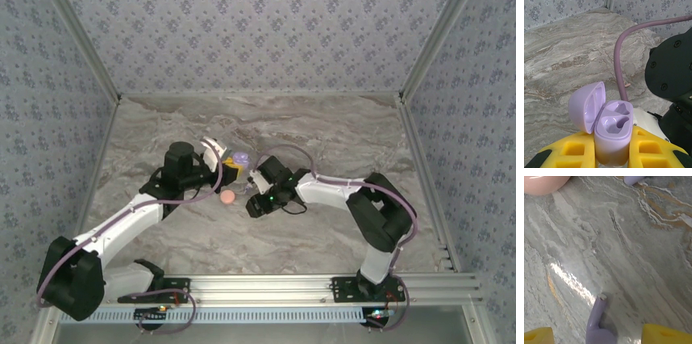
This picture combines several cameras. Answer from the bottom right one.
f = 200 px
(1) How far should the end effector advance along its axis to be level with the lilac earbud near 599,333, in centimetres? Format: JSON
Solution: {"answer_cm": 1.4}
